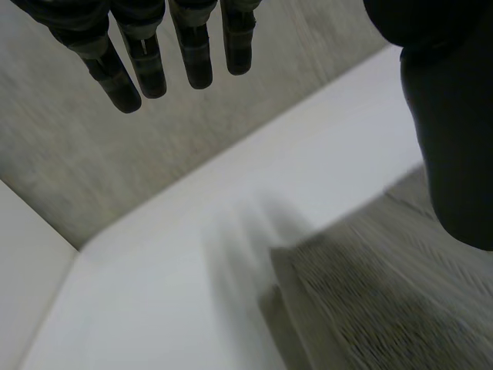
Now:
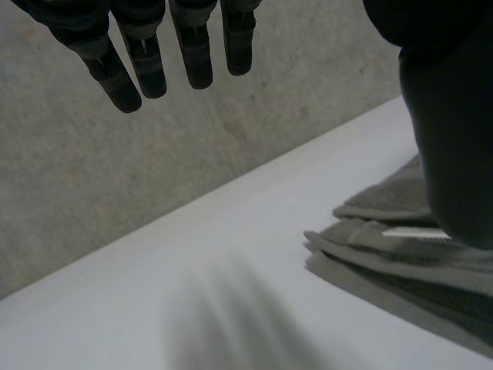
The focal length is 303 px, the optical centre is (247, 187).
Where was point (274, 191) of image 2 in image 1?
[392, 94]
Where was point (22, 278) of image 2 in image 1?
[111, 213]
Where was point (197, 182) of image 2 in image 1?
[277, 96]
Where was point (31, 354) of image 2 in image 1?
[143, 296]
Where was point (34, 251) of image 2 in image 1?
[116, 186]
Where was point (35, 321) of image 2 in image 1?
[136, 259]
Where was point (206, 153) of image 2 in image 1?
[286, 58]
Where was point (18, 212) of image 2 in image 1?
[93, 147]
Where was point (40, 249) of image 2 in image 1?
[122, 184]
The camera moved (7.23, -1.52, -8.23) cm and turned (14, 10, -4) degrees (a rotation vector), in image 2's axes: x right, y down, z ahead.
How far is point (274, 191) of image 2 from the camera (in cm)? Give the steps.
Same point in image 1: (392, 94)
Lens distortion: small
Corrected for the turn = (392, 94) rotated by (-14, -10, 4) degrees = (330, 182)
Parallax in x = 330 - 274 = 56 px
Pixels from centre = 330 - 247 = 83 px
Depth = (focal length * move right - pixels from centre * move ahead) / parallax = (303 * 7.23 - 83 * (-8.23)) / 56 = (2190.69 - (-683.09)) / 56 = 2873.78 / 56 = 51.3 cm
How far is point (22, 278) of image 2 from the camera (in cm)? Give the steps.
Same point in image 1: (111, 213)
Lens distortion: small
Corrected for the turn = (111, 213) rotated by (-14, -10, 4) degrees = (27, 285)
Parallax in y = 285 - 278 = 7 px, too small to triangulate
Estimated depth ~ 57.8 cm
